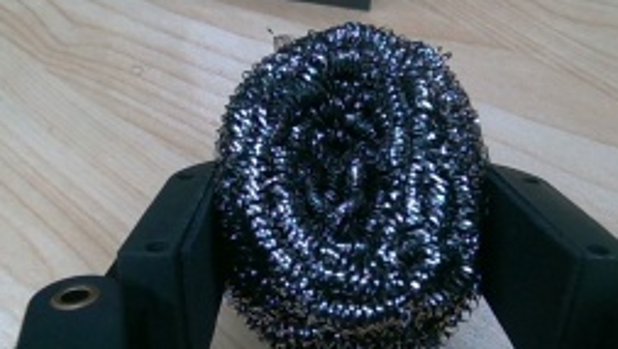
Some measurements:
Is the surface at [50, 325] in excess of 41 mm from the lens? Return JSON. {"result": true}
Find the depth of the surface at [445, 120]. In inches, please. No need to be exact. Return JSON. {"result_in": 3}
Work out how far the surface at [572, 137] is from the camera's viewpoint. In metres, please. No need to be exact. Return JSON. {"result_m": 0.15}
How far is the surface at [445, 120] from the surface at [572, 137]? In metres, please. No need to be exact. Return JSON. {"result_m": 0.09}
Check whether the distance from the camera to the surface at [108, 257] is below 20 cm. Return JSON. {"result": true}
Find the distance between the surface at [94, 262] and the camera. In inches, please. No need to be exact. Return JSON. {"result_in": 5}
